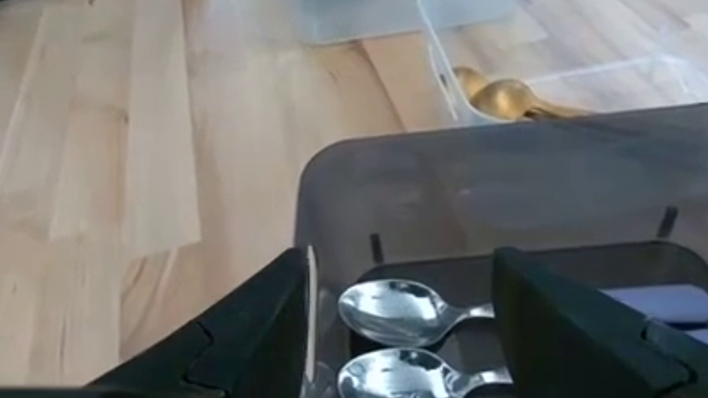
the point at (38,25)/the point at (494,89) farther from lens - the point at (38,25)
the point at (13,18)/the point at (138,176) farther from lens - the point at (13,18)
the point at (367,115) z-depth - 391 mm
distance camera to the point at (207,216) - 344 mm
